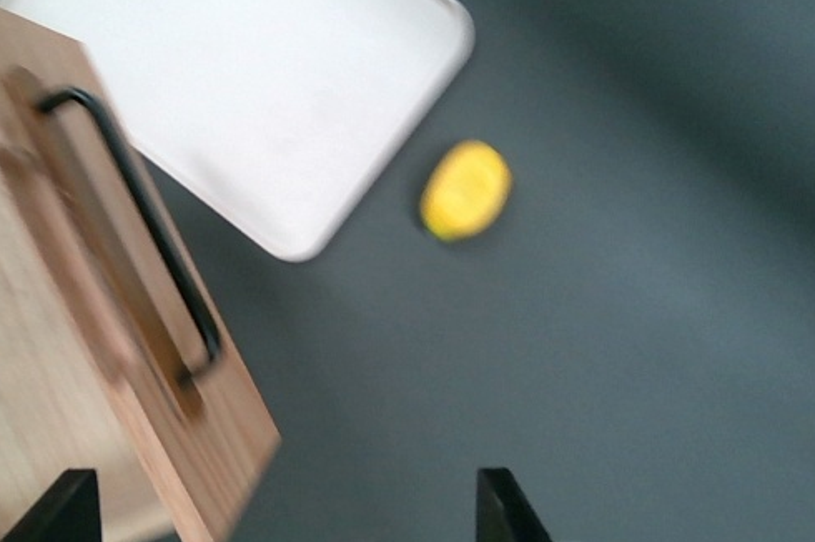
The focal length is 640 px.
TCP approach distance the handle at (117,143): 5.4 in
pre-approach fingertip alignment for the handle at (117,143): left by 3.2 in / up by 3.4 in
